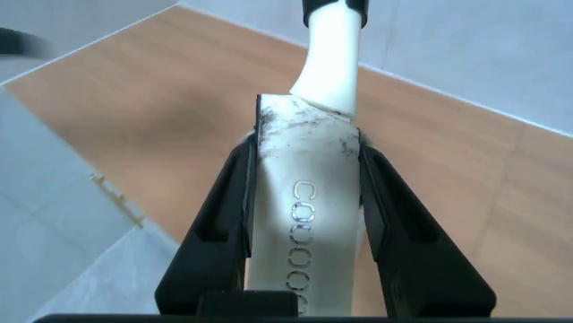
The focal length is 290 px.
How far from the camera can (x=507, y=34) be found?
497mm

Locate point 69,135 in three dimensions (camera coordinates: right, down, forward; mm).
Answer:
(-494, -58, 666)

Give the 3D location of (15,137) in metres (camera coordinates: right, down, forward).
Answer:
(-0.772, -0.067, 0.833)

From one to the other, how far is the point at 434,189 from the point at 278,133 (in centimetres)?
45.5

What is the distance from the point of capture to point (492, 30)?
506mm

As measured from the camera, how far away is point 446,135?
0.57 metres

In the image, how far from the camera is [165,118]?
0.68 metres

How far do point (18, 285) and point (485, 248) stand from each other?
142.1cm

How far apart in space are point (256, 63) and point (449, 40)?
0.46 metres

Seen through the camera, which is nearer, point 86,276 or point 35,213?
point 35,213

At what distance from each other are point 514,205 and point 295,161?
50.7 cm

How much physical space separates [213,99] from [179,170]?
22.3 cm

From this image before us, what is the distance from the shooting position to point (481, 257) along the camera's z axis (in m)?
0.42

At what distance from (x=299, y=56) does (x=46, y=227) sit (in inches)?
40.84

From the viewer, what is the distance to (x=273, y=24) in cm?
81.5

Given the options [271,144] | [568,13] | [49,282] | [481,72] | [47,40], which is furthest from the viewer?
[49,282]

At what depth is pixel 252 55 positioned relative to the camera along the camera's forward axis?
2.681 feet

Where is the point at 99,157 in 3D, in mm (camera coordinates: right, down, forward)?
(-387, -8, 610)

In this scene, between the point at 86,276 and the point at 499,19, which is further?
the point at 86,276

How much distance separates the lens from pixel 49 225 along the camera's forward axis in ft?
3.35

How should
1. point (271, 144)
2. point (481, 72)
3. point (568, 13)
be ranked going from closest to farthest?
point (271, 144) → point (568, 13) → point (481, 72)

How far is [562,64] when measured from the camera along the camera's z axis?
0.48 m

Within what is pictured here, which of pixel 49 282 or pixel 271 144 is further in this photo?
pixel 49 282
